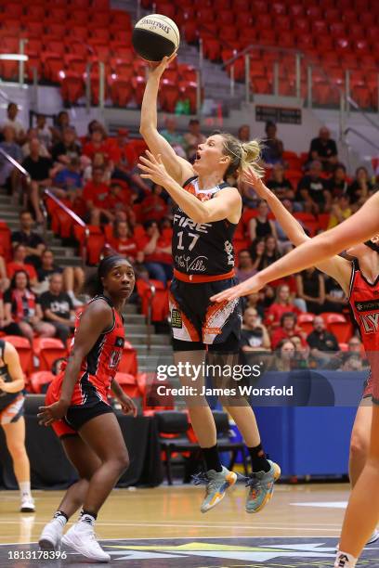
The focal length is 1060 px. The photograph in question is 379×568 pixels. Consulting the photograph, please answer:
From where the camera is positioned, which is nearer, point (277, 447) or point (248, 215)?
point (277, 447)

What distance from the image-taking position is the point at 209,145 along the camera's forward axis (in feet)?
23.7

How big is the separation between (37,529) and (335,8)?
67.6ft

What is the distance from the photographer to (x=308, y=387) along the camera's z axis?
41.1 ft

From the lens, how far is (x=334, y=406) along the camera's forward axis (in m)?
13.9

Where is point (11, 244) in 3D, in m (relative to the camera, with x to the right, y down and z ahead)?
(-2.80, -0.62, 16.73)

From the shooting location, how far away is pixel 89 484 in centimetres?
691

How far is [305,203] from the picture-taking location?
2059 cm

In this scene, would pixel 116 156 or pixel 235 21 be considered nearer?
pixel 116 156

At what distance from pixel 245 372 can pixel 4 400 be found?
3.41m

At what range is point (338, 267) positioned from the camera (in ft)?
21.9

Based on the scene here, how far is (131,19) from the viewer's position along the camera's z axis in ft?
77.3

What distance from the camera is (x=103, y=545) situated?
7695mm

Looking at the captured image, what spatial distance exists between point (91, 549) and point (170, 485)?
751cm

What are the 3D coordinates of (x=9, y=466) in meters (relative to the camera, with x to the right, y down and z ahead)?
(-2.15, 2.19, 12.73)

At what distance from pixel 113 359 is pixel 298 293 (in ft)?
36.9

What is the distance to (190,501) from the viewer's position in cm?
1187

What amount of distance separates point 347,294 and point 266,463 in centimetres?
153

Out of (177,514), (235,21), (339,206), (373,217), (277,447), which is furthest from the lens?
(235,21)

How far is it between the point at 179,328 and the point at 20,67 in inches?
547

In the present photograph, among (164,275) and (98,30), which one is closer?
(164,275)

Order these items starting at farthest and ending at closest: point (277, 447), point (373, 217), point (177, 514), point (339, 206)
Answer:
1. point (339, 206)
2. point (277, 447)
3. point (177, 514)
4. point (373, 217)

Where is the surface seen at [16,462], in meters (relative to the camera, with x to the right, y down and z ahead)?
(-1.84, 1.90, 11.32)
